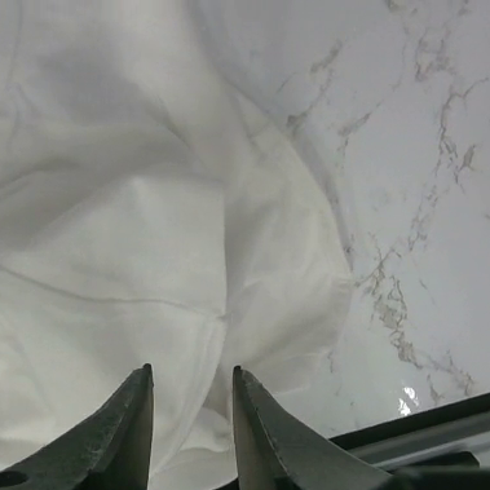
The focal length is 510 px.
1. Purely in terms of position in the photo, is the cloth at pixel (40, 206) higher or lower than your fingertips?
Higher.
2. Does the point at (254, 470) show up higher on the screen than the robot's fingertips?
No.
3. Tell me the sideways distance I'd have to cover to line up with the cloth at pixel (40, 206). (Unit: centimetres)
Left: 6.2cm.
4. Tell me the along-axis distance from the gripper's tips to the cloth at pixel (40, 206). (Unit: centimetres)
8.6cm.
